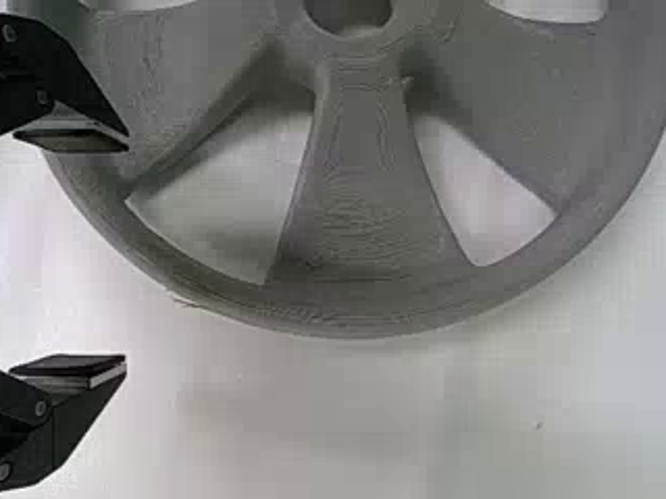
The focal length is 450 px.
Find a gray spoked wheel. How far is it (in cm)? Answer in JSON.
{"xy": [558, 90], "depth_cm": 20.8}
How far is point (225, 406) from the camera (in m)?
0.21
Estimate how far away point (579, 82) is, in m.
0.21
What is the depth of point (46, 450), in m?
0.11
